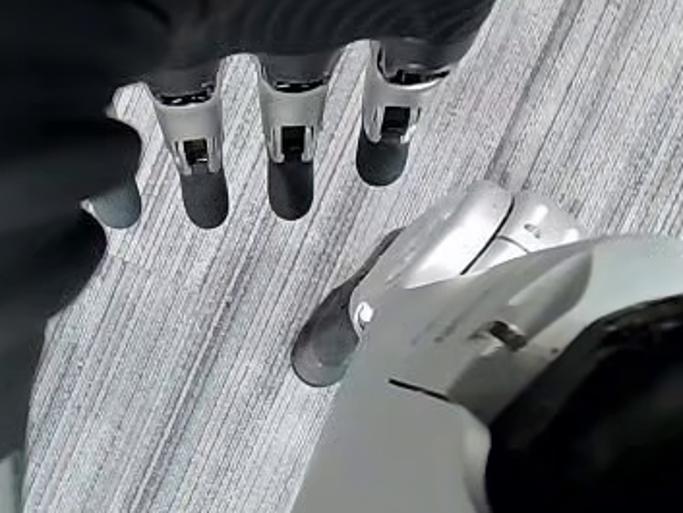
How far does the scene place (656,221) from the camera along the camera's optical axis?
643 mm

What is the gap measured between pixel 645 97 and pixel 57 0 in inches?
26.22

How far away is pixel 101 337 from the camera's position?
1.909ft

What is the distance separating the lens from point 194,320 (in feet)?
1.916

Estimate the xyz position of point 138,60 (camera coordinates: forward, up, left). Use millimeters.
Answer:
(59, 20, 20)

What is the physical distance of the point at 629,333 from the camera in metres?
0.128

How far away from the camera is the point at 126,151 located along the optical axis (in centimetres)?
6.2

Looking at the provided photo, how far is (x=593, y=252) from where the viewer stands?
18.1 centimetres

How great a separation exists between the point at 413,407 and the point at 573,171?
570 mm

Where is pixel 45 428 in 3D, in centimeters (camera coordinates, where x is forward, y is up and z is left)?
(59.4, -17.8, 30.4)

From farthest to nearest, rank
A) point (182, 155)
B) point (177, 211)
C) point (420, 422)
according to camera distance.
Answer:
point (177, 211)
point (182, 155)
point (420, 422)

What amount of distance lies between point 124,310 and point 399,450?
0.522 meters

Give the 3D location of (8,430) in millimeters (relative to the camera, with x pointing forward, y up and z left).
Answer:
(63, -19, 37)

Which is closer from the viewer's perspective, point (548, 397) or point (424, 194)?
point (548, 397)

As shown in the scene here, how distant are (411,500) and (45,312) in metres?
0.065

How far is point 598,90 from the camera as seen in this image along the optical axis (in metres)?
0.628

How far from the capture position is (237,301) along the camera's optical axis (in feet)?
1.916

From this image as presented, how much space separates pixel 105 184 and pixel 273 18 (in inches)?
1.43

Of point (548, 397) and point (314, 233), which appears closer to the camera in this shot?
point (548, 397)

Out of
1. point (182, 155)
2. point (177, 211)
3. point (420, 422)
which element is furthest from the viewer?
point (177, 211)

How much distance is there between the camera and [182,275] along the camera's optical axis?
0.577 meters

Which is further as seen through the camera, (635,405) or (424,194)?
(424,194)

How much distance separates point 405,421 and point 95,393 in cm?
55.4
